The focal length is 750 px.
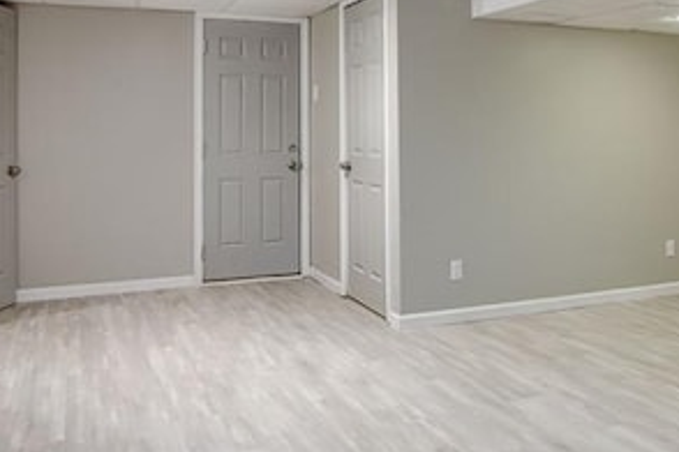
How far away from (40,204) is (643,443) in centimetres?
478

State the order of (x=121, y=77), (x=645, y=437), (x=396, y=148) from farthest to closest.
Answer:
(x=121, y=77) > (x=396, y=148) > (x=645, y=437)

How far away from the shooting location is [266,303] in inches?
230

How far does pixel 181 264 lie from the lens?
6476 millimetres

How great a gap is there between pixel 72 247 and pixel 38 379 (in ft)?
7.02

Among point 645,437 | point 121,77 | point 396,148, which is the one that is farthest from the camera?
point 121,77

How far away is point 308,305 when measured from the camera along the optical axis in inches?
225

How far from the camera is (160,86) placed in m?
6.27

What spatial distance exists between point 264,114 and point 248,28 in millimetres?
741

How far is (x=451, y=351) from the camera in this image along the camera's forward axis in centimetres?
444

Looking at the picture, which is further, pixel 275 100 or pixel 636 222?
pixel 275 100

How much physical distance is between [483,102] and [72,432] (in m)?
3.12

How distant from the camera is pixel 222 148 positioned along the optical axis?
646cm

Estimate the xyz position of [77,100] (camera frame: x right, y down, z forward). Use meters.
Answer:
(-2.02, -1.01, 6.11)

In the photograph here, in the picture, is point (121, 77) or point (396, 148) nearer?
point (396, 148)

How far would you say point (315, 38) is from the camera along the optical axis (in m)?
6.39

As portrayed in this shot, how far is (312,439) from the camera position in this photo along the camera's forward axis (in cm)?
328

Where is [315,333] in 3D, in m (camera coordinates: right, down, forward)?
(-0.13, 0.67, 4.97)

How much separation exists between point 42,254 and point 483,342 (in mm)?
3539

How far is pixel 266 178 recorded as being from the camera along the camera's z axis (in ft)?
21.7

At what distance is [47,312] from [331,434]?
10.5ft

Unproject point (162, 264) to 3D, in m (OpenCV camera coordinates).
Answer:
(-1.40, 0.28, 6.44)

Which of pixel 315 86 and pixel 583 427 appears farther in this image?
pixel 315 86
